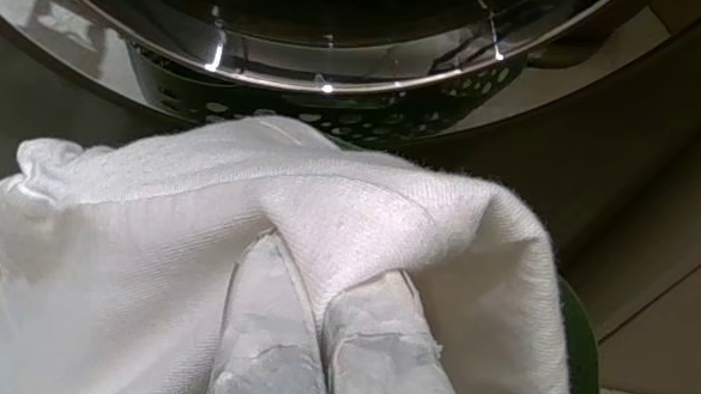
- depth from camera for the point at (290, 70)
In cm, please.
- 52.1cm
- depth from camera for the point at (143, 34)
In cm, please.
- 50.2cm
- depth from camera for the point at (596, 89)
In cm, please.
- 54.7cm
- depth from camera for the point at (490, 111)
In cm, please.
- 55.2cm
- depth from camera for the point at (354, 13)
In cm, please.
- 50.7cm
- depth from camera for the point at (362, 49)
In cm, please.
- 51.9cm
